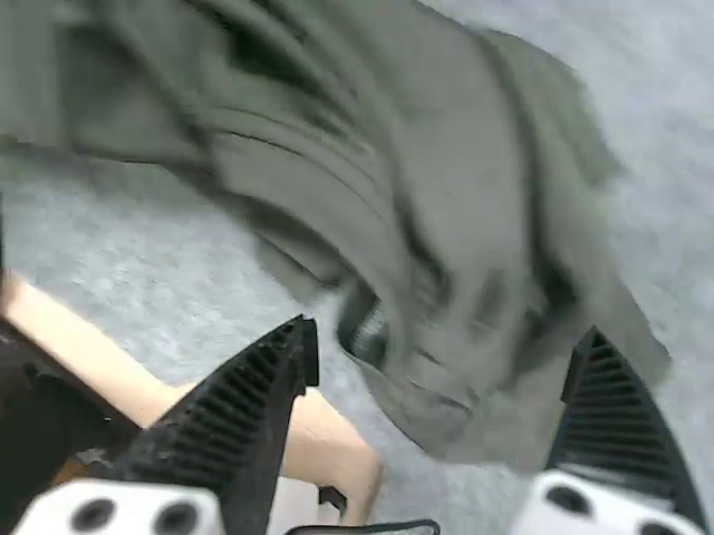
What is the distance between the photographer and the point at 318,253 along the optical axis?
0.21 metres

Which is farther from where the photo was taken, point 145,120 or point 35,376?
point 35,376

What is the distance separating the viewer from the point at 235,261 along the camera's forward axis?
229 millimetres

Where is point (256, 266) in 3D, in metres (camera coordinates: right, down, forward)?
(-0.043, 0.002, 0.228)

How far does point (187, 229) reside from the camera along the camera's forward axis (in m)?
0.22

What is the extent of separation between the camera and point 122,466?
82 mm

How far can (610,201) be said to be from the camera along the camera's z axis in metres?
0.22

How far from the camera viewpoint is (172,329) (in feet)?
0.80

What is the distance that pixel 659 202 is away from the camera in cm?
21.4

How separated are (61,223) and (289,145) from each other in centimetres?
11.0

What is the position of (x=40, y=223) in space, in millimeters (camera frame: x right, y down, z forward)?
(-135, -17, 222)

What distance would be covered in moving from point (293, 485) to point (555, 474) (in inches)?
8.46

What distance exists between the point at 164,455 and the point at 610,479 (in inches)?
2.83

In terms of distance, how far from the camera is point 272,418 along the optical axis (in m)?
0.10

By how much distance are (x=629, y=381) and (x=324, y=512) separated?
8.53 inches

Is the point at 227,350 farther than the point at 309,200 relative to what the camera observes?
Yes

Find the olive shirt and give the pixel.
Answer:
[447,201]
